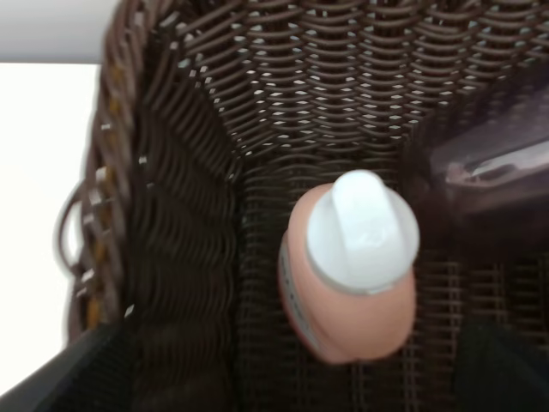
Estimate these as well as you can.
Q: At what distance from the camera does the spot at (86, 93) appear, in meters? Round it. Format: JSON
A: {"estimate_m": 0.28}
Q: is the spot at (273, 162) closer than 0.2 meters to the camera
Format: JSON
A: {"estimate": false}
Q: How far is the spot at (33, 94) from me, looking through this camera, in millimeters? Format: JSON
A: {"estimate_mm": 279}
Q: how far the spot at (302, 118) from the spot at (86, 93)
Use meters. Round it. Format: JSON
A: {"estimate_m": 0.12}
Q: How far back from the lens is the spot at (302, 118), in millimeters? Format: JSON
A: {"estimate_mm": 235}
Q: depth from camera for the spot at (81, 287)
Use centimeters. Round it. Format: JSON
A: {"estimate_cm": 14}
